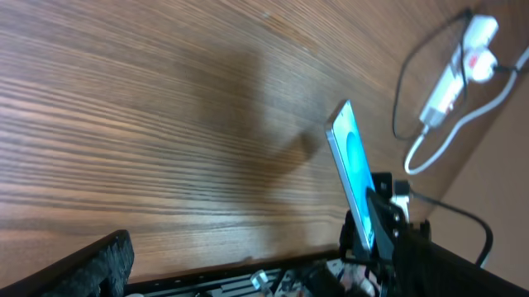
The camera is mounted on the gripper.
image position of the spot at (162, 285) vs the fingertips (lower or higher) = Lower.
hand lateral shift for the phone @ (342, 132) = Right by 3 inches.
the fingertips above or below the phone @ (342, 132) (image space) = Below.
